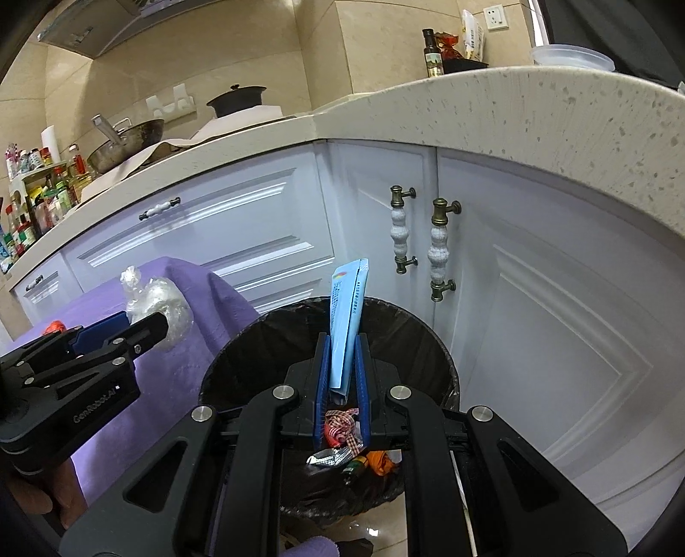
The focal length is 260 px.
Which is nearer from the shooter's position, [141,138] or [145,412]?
[145,412]

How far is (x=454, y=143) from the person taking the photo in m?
0.17

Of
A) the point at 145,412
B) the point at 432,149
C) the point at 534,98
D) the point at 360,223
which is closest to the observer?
the point at 534,98

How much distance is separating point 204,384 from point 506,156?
34.3 centimetres

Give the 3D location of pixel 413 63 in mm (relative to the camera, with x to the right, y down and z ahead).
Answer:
(204, -621, 566)

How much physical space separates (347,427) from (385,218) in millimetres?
309

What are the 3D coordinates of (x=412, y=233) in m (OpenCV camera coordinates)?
(0.087, -0.055, 0.325)

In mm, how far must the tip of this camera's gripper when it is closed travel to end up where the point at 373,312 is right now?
212

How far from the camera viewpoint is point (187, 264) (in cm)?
45.5

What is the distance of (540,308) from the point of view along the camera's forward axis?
166 millimetres

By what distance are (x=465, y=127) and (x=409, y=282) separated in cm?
26.4

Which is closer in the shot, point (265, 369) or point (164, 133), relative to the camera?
point (265, 369)

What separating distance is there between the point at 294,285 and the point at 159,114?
905 mm

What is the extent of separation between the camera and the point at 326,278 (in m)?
0.75

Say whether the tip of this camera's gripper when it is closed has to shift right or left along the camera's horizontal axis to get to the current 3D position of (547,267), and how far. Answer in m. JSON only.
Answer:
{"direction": "right", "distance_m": 0.148}

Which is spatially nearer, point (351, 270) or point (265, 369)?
point (351, 270)

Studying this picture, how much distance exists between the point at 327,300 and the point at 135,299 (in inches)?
9.56

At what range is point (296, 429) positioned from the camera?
6.6 centimetres

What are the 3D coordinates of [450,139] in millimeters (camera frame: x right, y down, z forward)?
(81, -104, 170)

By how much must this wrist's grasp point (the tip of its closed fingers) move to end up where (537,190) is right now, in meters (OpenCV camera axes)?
(0.131, -0.095, 0.008)

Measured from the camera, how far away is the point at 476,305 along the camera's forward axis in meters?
0.25

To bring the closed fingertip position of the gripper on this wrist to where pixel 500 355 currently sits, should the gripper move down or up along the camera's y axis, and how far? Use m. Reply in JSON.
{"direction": "down", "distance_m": 0.044}

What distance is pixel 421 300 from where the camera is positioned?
36.4 cm

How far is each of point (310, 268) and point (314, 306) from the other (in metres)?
0.38

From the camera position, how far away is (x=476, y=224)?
21.9 cm

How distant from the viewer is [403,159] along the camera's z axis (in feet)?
0.95

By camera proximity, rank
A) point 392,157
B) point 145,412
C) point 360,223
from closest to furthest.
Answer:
point 145,412 < point 392,157 < point 360,223
